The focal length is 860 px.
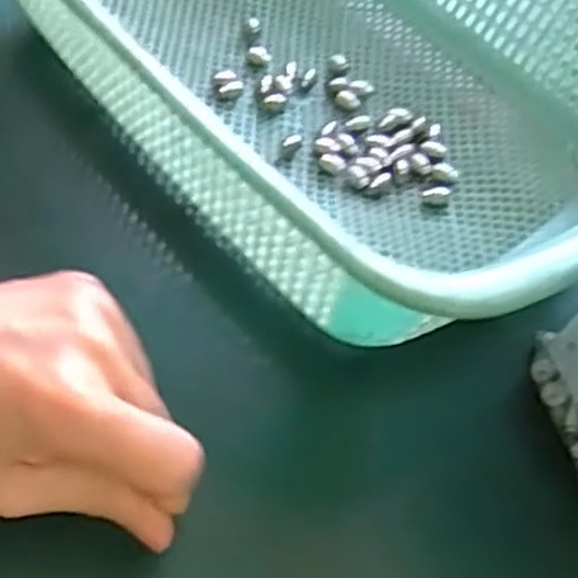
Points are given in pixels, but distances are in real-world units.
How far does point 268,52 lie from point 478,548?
0.751 ft

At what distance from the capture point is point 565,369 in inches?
12.33

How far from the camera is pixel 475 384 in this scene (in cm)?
34.2

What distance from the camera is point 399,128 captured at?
0.390 meters

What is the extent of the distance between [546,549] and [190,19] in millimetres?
270

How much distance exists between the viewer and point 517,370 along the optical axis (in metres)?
0.336

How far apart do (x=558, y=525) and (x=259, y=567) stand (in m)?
0.114

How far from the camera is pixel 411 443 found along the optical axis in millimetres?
349

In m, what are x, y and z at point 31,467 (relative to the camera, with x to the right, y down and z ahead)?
(-0.072, 0.050, 0.232)

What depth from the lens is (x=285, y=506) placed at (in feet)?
1.179

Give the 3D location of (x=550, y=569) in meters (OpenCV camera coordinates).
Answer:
(0.089, 0.098, 0.324)

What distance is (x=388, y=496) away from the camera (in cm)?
35.0

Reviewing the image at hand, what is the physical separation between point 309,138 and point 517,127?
96 millimetres

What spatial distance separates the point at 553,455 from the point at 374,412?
6.5cm

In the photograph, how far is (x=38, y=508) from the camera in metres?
0.240

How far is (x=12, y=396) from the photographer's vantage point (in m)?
0.215

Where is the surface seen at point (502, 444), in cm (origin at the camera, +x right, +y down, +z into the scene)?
(7.6, 5.7, 33.8)
